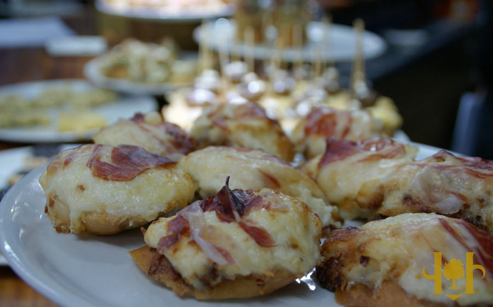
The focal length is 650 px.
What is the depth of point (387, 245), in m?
0.304
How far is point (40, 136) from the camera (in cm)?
61.7
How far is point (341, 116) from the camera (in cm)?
41.1
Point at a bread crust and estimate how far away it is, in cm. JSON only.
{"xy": [219, 290], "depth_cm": 29.9}
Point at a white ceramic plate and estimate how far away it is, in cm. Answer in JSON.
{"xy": [310, 46], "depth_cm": 89.7}
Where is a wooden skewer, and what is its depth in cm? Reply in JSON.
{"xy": [357, 56], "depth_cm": 66.1}
